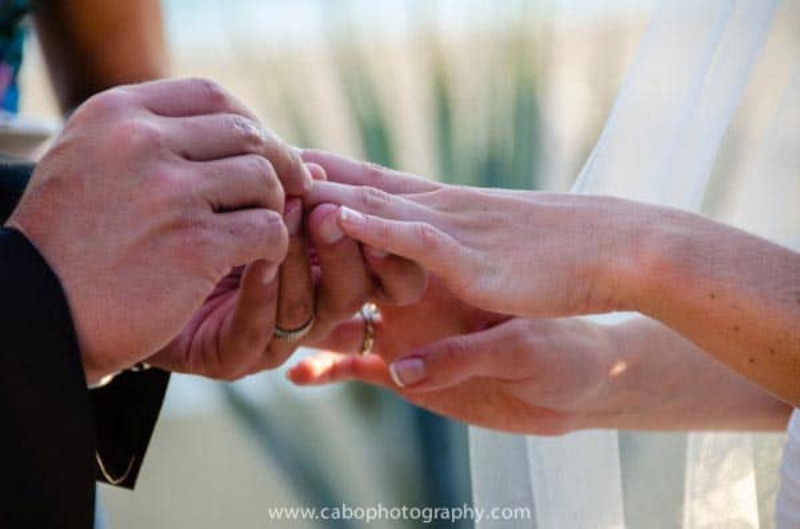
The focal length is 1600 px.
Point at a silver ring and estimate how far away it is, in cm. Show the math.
Location: (368, 327)
Edge pixels: (367, 353), (371, 303)
Size in pixels = sqrt((371 - 367)^2 + (353 - 303)^2) = 50 px
True size: about 2.0 cm
Distance from the camera = focal length * true size / size in pixels = 1600 * 2.0 / 50 = 64.0 cm
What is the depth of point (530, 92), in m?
0.650
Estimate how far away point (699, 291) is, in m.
0.510
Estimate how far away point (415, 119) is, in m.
0.750
